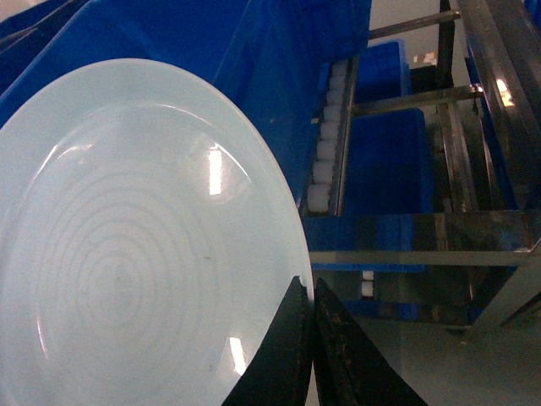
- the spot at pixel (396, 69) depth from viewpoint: 102.7 centimeters
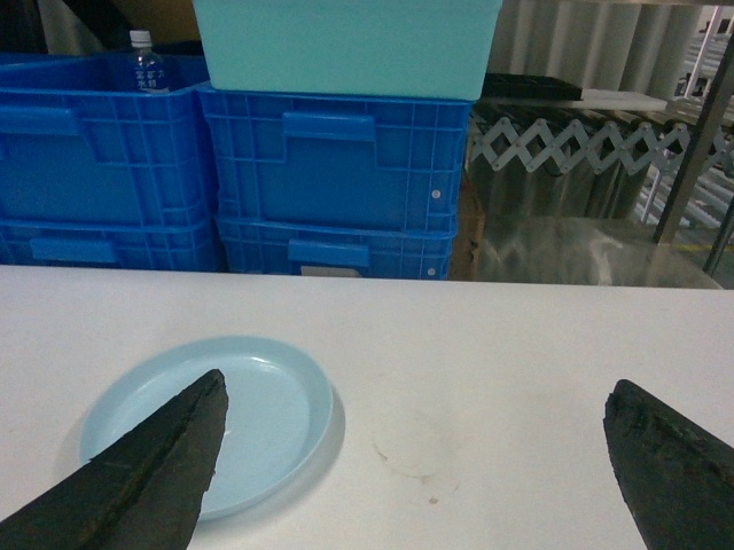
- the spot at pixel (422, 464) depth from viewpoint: 34.2 centimeters
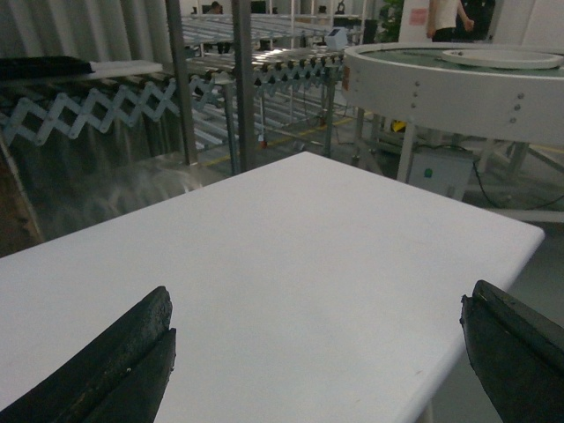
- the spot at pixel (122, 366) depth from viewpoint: 7.8 centimeters
